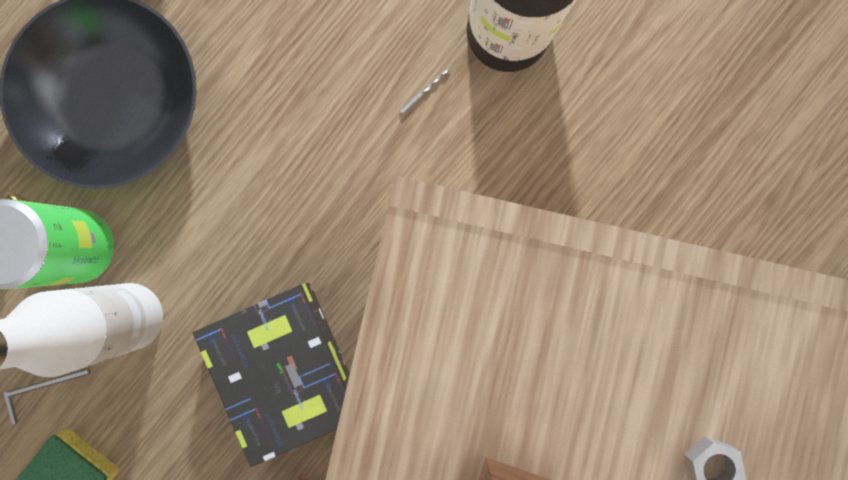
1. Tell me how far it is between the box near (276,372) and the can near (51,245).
Just about 197 mm.
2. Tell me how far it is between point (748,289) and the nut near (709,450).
Just about 67 mm.
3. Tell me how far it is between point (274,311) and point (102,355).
Just about 133 mm.
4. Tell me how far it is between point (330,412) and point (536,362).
Just about 335 mm.
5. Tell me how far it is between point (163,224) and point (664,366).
Just about 486 mm.
